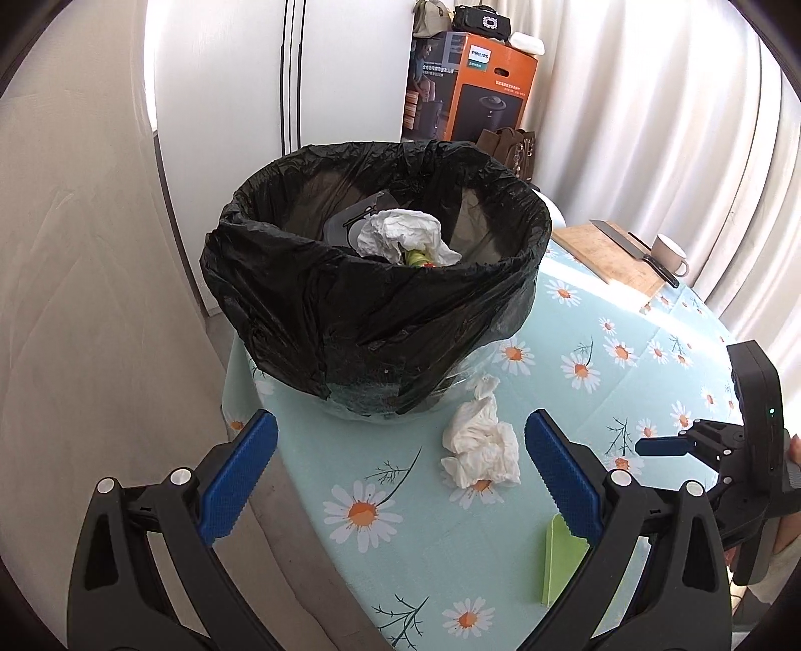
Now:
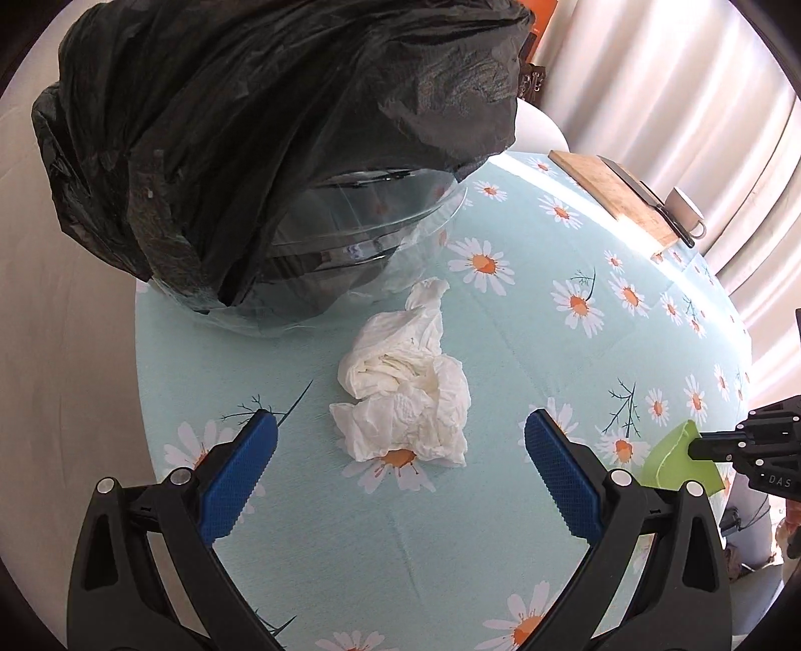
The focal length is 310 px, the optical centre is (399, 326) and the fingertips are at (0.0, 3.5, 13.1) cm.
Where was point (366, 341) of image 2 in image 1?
[460, 420]
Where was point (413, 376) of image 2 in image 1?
[485, 436]
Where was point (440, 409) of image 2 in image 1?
[505, 452]
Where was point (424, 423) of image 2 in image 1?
[497, 461]
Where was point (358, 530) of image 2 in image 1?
[462, 533]
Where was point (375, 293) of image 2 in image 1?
[459, 392]
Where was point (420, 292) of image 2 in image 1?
[482, 385]
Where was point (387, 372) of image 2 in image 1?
[471, 436]
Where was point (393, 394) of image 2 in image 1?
[479, 448]
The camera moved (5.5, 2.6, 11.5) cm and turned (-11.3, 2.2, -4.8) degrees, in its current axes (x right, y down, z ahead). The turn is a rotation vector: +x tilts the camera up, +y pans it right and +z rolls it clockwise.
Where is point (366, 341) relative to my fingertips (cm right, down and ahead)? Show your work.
Same point in image 1: (460, 420)
Lens distortion: small
With the camera's turn undone = (460, 420) rotated by (11.3, -2.2, 4.8) degrees = (440, 360)
Disparity in x = 440 − 366 = 74 px
Pixels from centre = 440 − 399 = 41 px
Depth = (focal length × move right − pixels from centre × move ahead) / disparity = (310 × 5.5 − 41 × 11.5) / 74 = (1705 − 471.5) / 74 = 1233.5 / 74 = 16.7 cm
Right of the camera = (x − centre x) × depth / focal length = (366 − 399) × 16.7 / 310 = -1.8 cm
Down from the camera = (y − centre y) × depth / focal length = (341 − 326) × 16.7 / 310 = 0.8 cm
From the fingertips = (right, down, depth) − fingertips = (-1.8, 0.8, 16.7) − (0.0, 3.5, 13.1) = (-1.8, -2.7, 3.6) cm
Between the fingers? no
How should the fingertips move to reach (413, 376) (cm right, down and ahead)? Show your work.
Same point in image 1: (485, 436)
Lens distortion: too large to triangulate
Depth ≈ 15.7 cm
Right of the camera = (x − centre x) × depth / focal length = (413 − 399) × 15.7 / 310 = 0.7 cm
Down from the camera = (y − centre y) × depth / focal length = (376 − 326) × 15.7 / 310 = 2.5 cm
From the fingertips = (right, down, depth) − fingertips = (0.7, 2.5, 15.7) − (0.0, 3.5, 13.1) = (0.7, -1.0, 2.6) cm
Between the fingers? no
